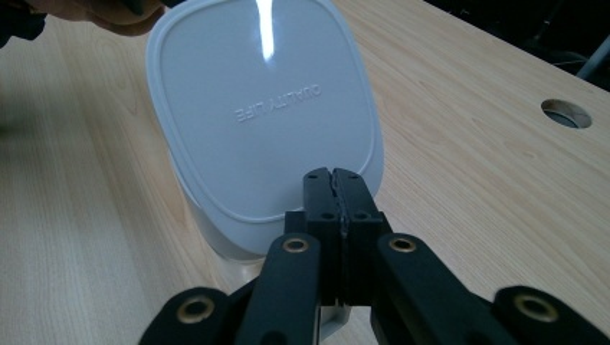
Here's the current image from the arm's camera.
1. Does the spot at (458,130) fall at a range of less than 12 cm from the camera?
no
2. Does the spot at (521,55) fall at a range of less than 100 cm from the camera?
yes
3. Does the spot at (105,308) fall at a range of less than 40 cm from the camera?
yes
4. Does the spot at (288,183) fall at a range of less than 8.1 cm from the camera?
no
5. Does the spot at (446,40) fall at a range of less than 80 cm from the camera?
yes
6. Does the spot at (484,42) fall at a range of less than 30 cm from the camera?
no
